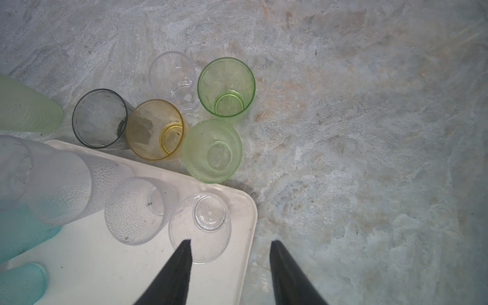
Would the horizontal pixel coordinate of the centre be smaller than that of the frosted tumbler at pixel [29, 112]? No.
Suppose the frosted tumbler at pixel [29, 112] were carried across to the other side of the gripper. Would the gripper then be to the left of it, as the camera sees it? Yes.
